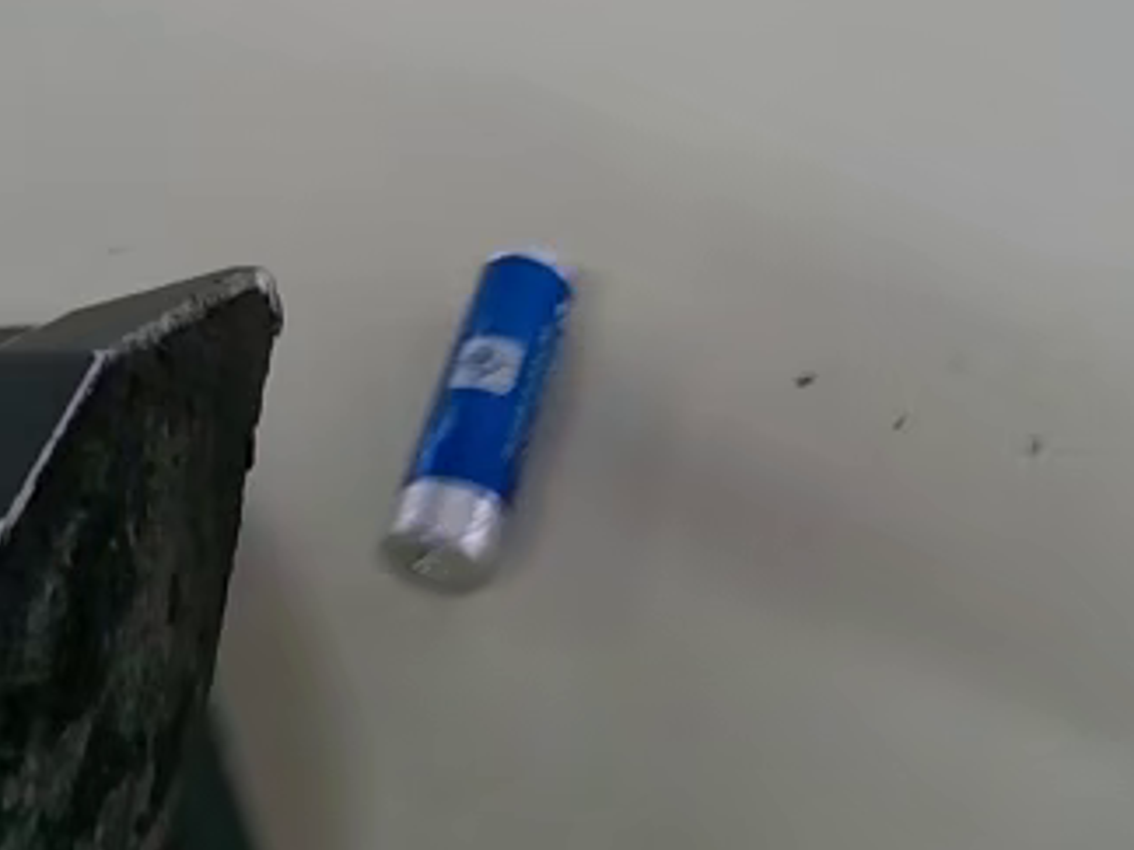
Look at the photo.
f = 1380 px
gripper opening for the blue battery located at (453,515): 1.2cm.
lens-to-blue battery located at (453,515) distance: 16.1cm.
